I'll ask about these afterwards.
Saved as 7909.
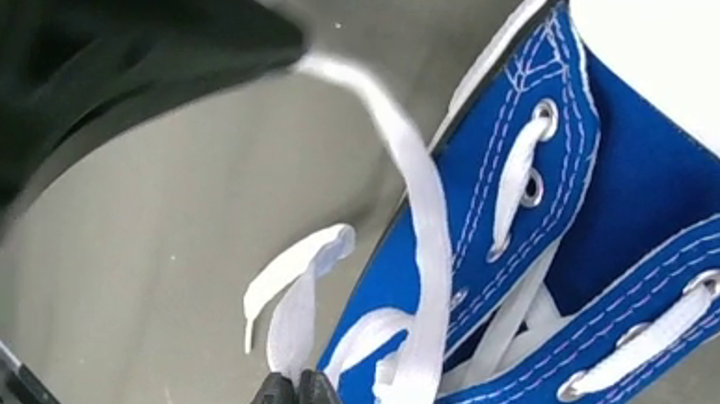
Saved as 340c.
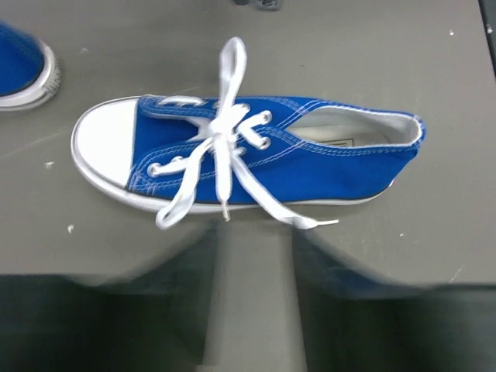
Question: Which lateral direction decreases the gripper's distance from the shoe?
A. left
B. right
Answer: A

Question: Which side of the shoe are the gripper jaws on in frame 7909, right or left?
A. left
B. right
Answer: A

